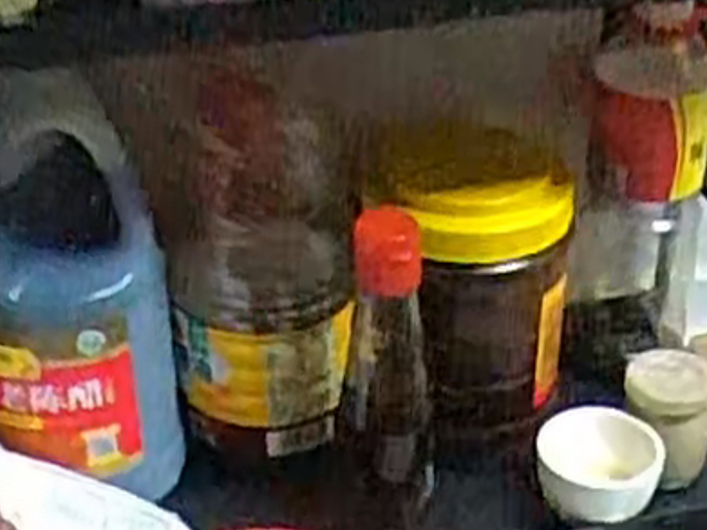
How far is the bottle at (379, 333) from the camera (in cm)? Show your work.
Edges: (386, 205), (385, 487)
True span ≈ 15.3 cm
Span in the image = √((386 − 385)² + (487 − 205)²) = 282 px
Focal length ≈ 1310 px
Depth = focal length × true span ÷ span in the image = 1310 × 15.3 ÷ 282 = 71.1 cm
